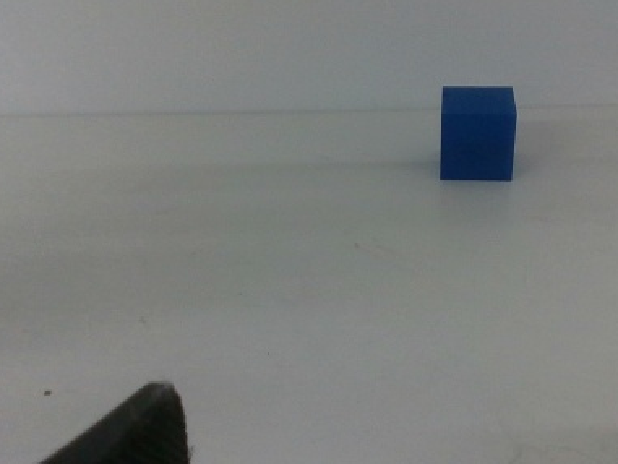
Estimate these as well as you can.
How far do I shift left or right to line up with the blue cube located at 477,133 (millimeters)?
It comes to 66 mm right.
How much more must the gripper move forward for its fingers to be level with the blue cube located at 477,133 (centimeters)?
Around 39.2 cm forward.
